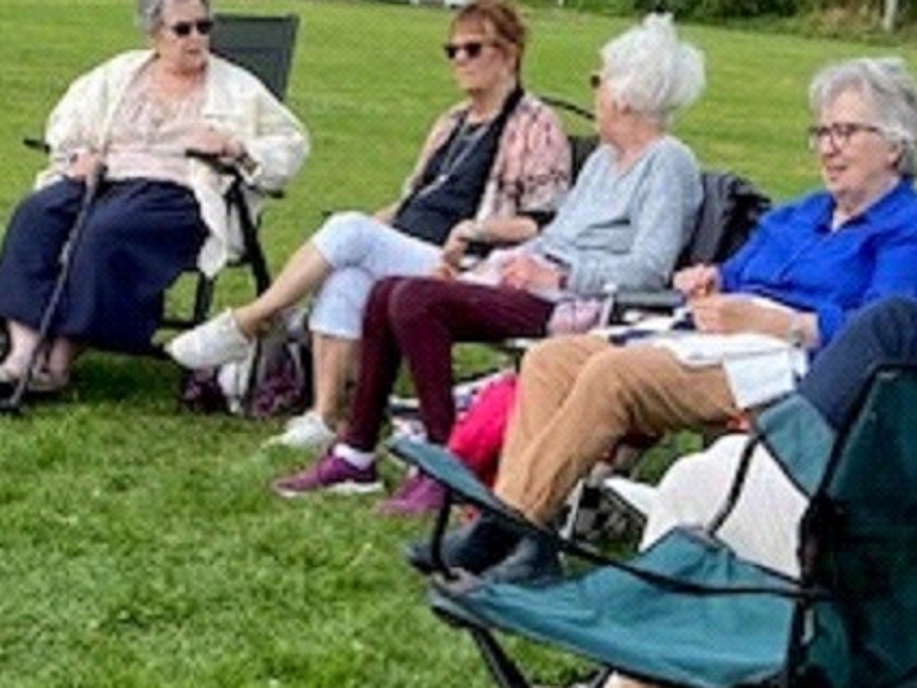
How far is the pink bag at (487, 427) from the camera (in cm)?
446.5
